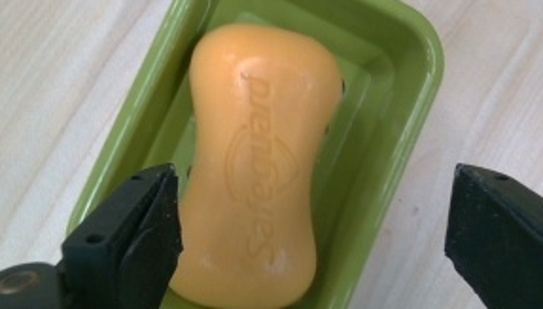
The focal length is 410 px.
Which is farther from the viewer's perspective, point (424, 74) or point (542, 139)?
point (542, 139)

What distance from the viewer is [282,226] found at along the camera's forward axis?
0.12 m

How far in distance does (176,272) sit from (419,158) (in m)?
0.11

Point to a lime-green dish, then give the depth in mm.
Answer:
(396,80), 155 mm

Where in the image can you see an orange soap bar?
(256, 177)

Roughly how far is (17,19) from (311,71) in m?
0.11

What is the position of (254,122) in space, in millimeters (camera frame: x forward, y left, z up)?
(125, 5, 10)

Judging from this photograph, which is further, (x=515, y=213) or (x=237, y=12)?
(x=237, y=12)

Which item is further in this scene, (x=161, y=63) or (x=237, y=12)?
(x=237, y=12)

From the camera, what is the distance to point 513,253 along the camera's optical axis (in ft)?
0.25

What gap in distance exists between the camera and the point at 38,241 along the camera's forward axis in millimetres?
153

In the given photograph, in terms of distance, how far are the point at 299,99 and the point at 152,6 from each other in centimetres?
7.8

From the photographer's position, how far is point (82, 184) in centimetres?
15.7

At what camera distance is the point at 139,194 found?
0.08 metres

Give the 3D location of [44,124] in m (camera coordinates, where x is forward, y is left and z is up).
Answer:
(0.156, 0.086, 0.011)

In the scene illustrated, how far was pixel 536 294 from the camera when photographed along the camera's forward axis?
0.07 meters

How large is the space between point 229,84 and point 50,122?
3.07 inches

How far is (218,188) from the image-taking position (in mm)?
123

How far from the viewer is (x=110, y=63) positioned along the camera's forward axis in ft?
0.53
